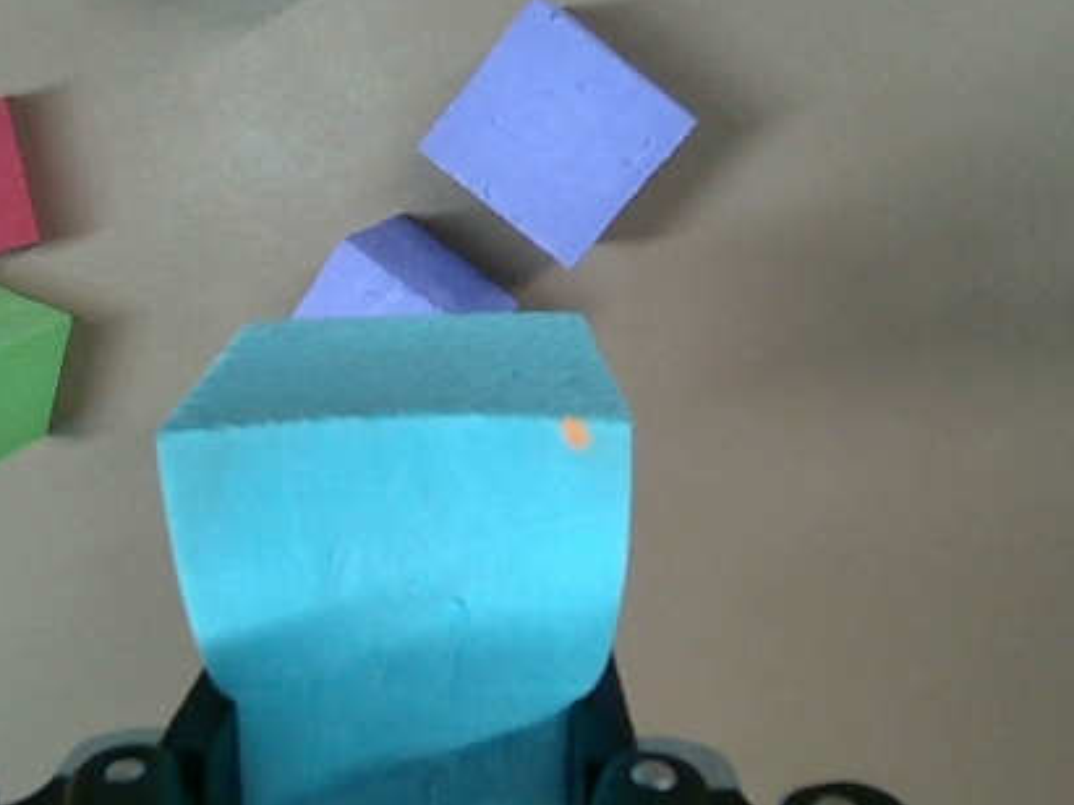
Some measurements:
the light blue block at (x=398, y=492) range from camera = 124 mm
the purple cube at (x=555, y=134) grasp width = 60 mm
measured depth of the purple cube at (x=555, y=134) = 309 mm
